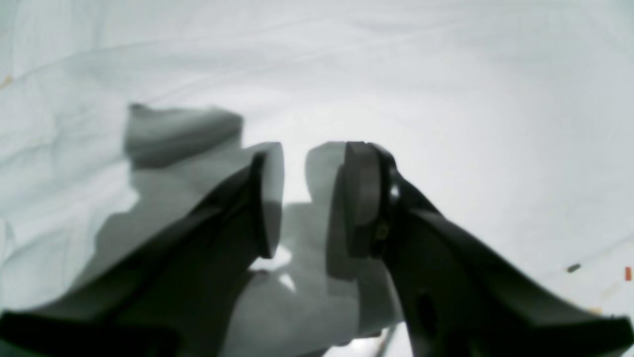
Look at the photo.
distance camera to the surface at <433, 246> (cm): 6.9
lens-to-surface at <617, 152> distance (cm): 13.1
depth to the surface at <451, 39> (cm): 13.7
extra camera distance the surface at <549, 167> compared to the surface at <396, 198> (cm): 4.5
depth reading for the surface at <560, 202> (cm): 12.6
